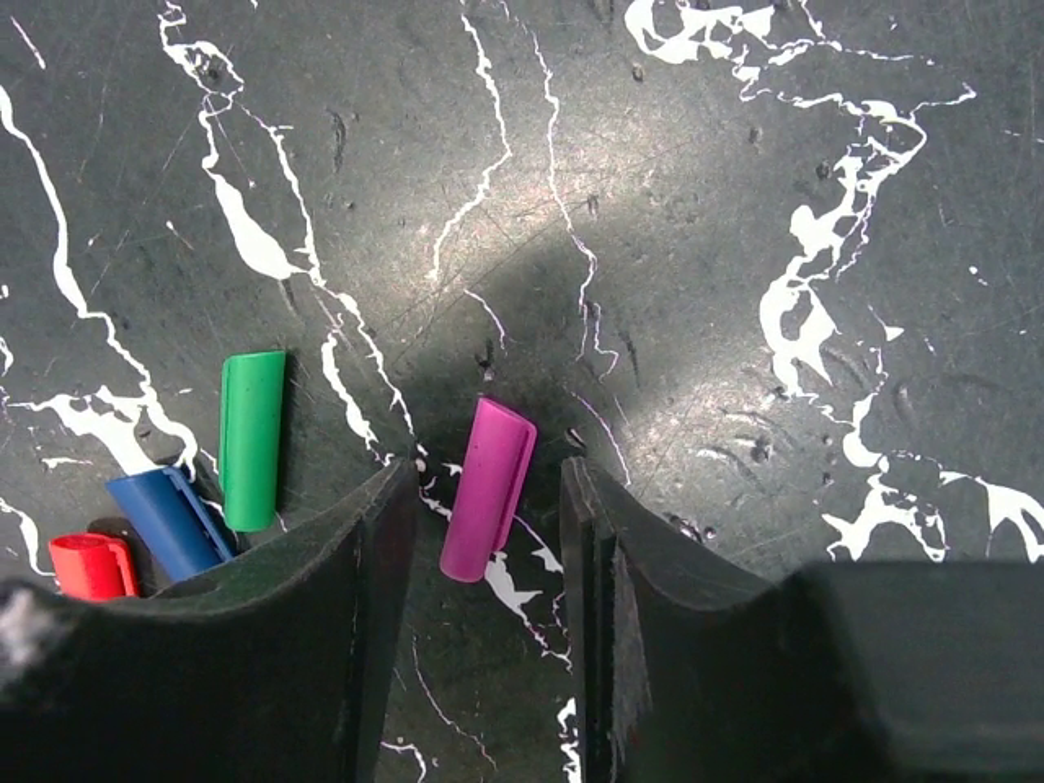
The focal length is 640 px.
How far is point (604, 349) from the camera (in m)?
0.148
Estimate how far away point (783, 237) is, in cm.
14.3
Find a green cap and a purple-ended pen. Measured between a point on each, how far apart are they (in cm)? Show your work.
Green cap: pixel (252, 379), depth ≈ 13.9 cm
Purple-ended pen: pixel (501, 441), depth ≈ 14.2 cm
Difference across the image ≈ 5.6 cm
Depth difference = 14.2 − 13.9 = 0.3 cm
Total distance = √(difference across the image² + depth difference²) = √(5.6² + 0.3²) = 5.6 cm
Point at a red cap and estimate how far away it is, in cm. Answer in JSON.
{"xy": [92, 561], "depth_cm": 14.7}
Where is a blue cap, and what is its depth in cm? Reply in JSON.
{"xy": [160, 504], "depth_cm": 14.5}
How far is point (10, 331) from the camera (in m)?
0.147
